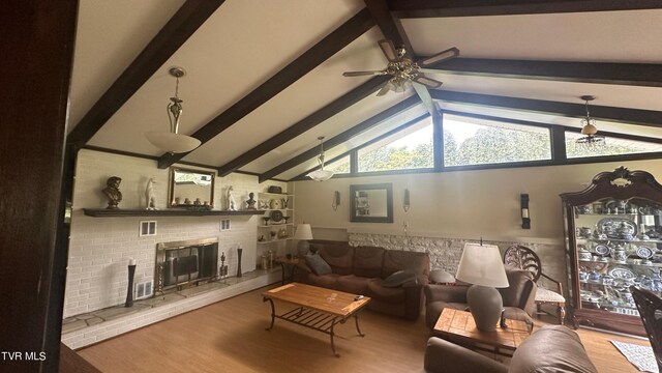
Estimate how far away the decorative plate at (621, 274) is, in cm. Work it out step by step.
Edge pixels: (608, 272), (634, 274)
Physical size ≈ 35.6 cm
Apparent size = √((634 − 608)² + (274 − 272)²) = 26 px
Focal length ≈ 260 px
Distance from the camera = focal length × physical size / apparent size = 260 × 35.6 / 26 = 356.0 cm
